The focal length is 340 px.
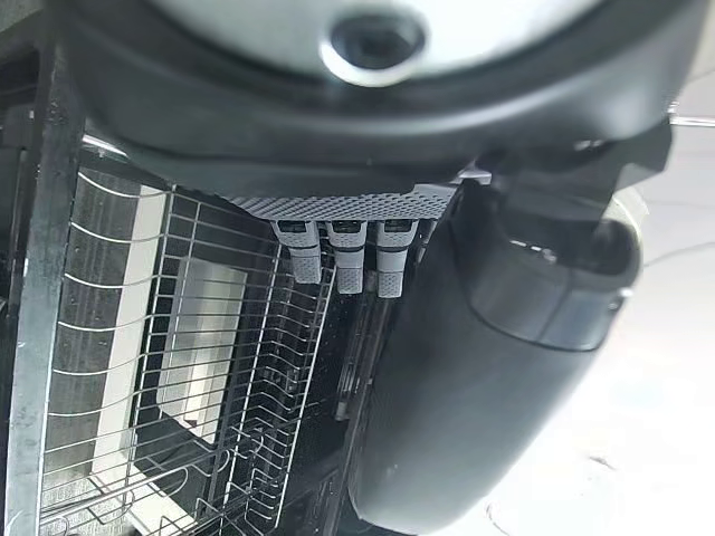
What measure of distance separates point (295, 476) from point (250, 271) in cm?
31.2

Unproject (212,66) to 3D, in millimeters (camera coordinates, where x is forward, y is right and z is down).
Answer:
(47, -23, -30)

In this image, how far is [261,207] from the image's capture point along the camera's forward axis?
10.0cm

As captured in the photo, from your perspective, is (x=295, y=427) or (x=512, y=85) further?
(x=295, y=427)

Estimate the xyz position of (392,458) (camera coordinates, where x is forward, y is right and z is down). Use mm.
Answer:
(85, 5, 44)

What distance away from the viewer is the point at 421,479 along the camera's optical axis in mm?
84

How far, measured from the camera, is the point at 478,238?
6.1cm

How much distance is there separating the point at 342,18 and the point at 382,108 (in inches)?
0.48

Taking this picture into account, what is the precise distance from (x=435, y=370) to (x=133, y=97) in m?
0.070

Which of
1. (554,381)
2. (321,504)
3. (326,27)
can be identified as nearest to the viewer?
(326,27)

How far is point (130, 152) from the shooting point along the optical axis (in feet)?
0.186

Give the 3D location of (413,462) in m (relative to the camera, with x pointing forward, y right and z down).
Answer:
(0.082, 0.010, 0.044)

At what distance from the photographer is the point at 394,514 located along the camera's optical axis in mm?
93

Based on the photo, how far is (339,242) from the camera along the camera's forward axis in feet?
0.487

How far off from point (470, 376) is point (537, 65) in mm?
54

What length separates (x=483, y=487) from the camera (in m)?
0.082

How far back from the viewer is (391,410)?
0.083 m

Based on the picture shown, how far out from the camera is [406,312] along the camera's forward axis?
7.9 centimetres

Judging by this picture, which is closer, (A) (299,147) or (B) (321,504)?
(A) (299,147)

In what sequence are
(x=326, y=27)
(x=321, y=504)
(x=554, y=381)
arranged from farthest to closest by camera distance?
(x=321, y=504) → (x=554, y=381) → (x=326, y=27)

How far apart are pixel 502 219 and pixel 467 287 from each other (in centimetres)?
1.4

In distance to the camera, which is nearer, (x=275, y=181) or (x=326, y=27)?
(x=326, y=27)

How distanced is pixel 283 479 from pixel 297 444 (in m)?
0.059
